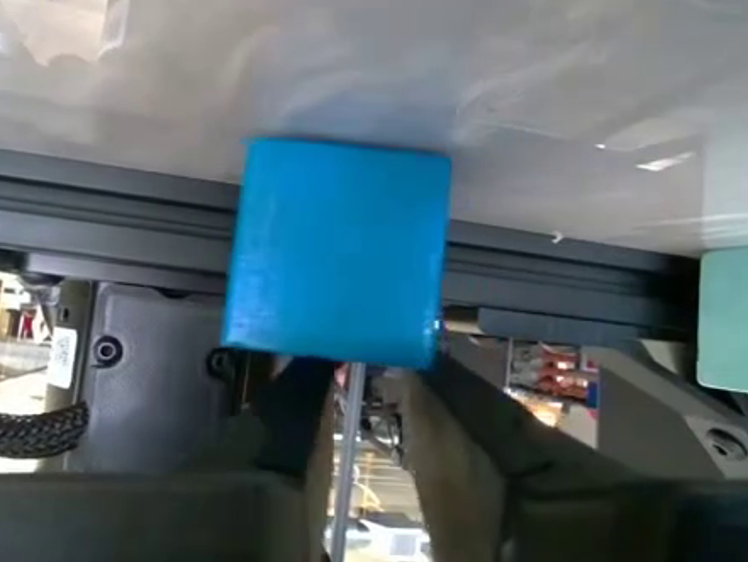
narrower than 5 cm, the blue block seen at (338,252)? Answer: yep
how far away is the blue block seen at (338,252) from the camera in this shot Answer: It's roughly 3.2 in from the lens.
